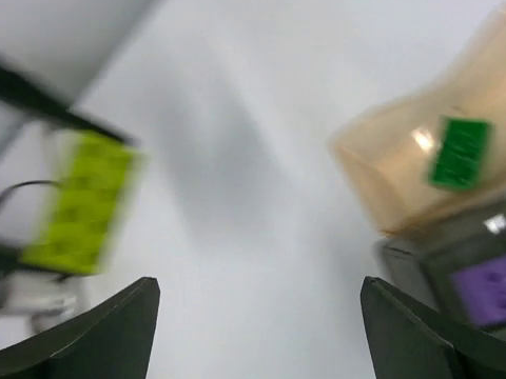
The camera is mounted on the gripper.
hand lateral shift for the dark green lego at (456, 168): right: 135 millimeters
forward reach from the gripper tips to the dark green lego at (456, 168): 134 millimeters
